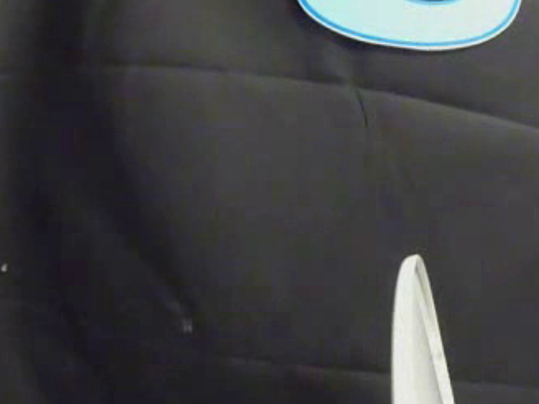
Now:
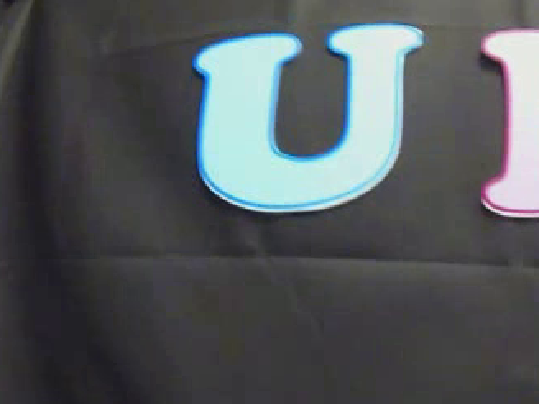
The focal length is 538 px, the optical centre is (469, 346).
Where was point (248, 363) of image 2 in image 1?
[308, 202]
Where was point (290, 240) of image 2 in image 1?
[382, 76]
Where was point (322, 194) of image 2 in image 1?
[431, 37]
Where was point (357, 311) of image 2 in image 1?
[441, 162]
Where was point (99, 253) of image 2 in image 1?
[142, 65]
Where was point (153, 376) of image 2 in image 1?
[183, 202]
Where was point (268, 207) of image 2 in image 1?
[369, 38]
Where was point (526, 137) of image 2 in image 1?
out of view
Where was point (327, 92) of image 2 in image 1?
out of view
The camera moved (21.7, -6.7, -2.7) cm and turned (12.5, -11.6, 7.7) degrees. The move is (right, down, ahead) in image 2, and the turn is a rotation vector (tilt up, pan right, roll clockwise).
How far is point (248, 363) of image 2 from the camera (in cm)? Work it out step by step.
Same point in image 1: (308, 202)
Lens distortion: too large to triangulate
Depth by eye ≈ 68.3 cm
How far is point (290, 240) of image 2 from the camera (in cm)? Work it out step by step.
Same point in image 1: (382, 76)
Lens distortion: too large to triangulate
Depth by eye ≈ 66.8 cm
